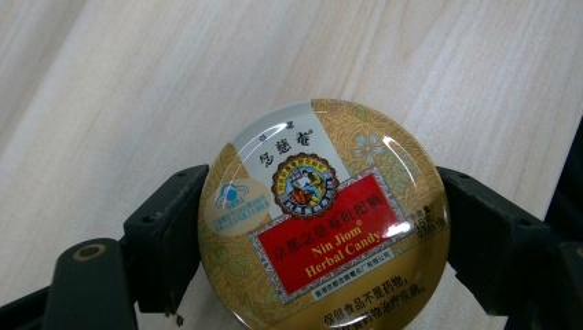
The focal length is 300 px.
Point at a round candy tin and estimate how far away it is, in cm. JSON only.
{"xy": [325, 222], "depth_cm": 8.3}
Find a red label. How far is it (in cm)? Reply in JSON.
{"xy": [312, 245], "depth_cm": 8.3}
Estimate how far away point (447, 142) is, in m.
0.110
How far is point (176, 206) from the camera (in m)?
0.073
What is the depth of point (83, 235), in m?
0.107
